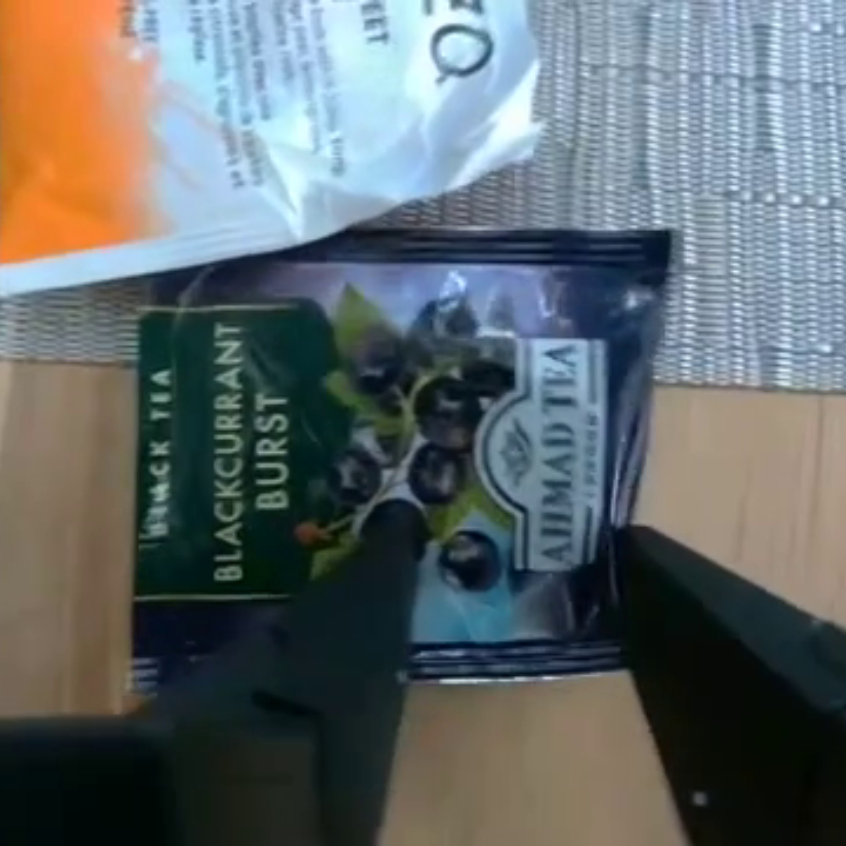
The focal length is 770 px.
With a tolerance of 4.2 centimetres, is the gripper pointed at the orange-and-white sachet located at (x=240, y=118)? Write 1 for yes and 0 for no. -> 0
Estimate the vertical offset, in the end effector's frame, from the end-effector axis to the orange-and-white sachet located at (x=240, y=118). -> up by 5.8 centimetres
